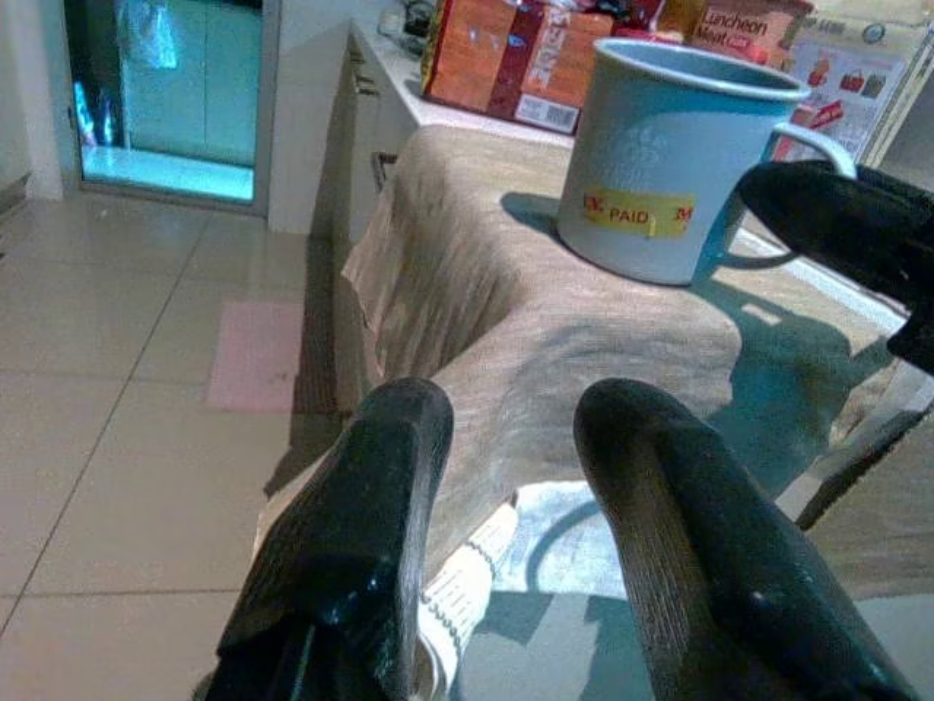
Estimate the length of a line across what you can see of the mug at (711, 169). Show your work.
Real size ≈ 10.1 cm
Endpoints: (686, 284), (736, 60)
Size in the image = √((736 − 686)² + (284 − 60)²) = 230 px
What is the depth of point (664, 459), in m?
0.073
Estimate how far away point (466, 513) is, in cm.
23.0
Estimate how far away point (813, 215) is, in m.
0.206
